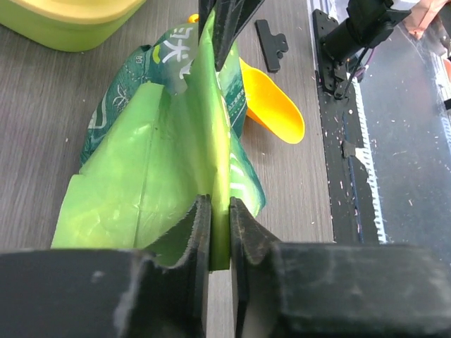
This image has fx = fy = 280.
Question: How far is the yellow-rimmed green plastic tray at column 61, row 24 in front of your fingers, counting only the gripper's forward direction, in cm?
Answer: Roughly 16.7 cm ahead of the tips.

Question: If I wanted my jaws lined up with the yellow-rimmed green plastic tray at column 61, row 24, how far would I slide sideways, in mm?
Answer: 137 mm left, roughly.

